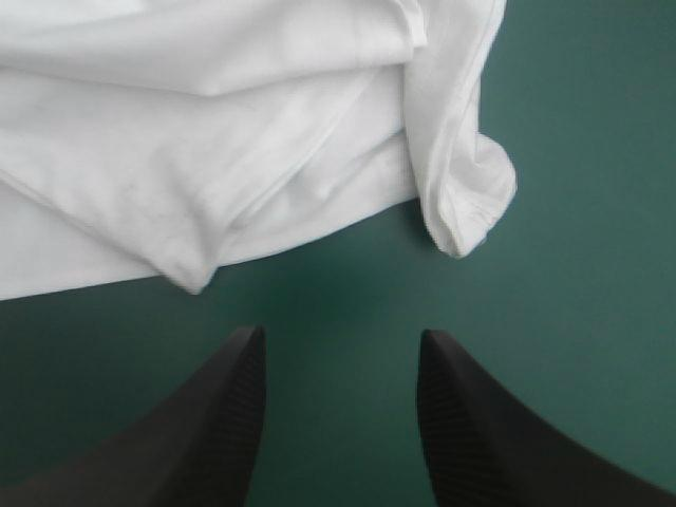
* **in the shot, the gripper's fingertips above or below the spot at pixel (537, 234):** below
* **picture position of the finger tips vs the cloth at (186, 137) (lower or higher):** lower
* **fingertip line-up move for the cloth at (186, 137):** 0.063 m to the left, then 0.033 m up
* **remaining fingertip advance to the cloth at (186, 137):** 0.110 m
